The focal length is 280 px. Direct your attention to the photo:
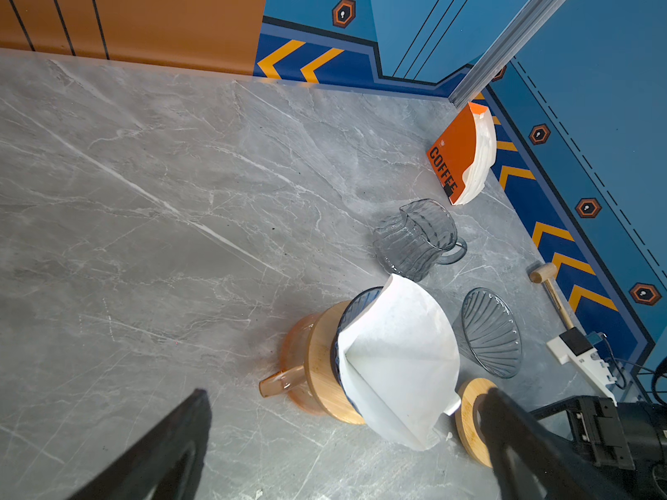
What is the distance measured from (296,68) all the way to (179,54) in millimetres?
194

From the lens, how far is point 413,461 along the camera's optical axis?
0.343 m

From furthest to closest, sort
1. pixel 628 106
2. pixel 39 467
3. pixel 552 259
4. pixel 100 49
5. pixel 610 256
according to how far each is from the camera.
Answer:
pixel 552 259, pixel 610 256, pixel 628 106, pixel 100 49, pixel 39 467

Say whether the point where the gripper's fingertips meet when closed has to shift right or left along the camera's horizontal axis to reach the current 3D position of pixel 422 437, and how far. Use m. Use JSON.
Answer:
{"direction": "right", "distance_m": 0.053}

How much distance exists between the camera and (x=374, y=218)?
0.471 m

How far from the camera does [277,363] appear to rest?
32.4 centimetres

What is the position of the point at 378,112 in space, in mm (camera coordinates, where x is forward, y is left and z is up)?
(590, -97, 275)

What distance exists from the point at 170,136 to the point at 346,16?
349 mm

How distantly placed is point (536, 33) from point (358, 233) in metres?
0.656

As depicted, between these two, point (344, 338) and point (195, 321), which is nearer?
point (344, 338)

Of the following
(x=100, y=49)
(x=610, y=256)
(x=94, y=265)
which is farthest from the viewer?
(x=610, y=256)

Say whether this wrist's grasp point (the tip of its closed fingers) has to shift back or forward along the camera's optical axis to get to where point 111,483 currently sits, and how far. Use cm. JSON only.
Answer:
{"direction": "back", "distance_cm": 3.4}

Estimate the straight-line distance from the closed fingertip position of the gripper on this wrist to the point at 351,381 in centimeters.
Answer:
9.8

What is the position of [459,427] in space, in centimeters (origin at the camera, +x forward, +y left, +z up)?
(36.5, -16.7, -21.9)

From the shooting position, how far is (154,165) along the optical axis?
0.352m

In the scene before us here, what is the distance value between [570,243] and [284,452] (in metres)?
0.743

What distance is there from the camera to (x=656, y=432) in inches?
11.55

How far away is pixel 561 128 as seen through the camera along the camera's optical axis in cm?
61.8

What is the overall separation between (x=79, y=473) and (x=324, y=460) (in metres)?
0.209

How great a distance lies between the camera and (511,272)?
569mm

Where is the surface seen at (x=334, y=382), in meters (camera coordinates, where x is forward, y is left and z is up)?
(0.238, -0.001, -0.104)

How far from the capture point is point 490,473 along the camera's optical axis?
1.240ft

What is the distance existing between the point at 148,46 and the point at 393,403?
0.529m

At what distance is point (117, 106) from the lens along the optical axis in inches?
14.28

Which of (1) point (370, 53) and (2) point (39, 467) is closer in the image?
(2) point (39, 467)

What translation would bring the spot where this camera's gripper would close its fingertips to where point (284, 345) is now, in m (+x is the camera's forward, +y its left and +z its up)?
(0.235, 0.061, -0.053)

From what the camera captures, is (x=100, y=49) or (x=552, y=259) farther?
(x=552, y=259)
